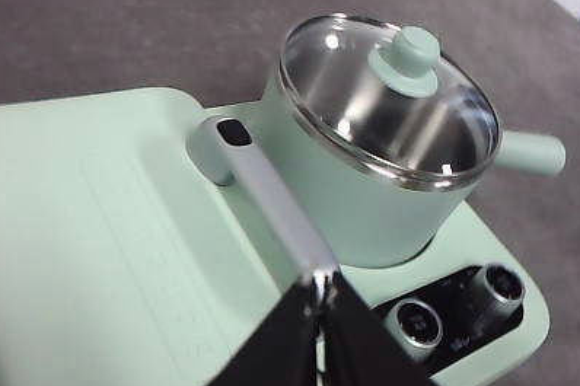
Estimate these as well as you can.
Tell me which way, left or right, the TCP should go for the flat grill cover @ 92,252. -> Left.
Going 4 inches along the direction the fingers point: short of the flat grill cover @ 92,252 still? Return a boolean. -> True
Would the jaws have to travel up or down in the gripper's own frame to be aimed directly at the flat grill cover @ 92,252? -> Down.
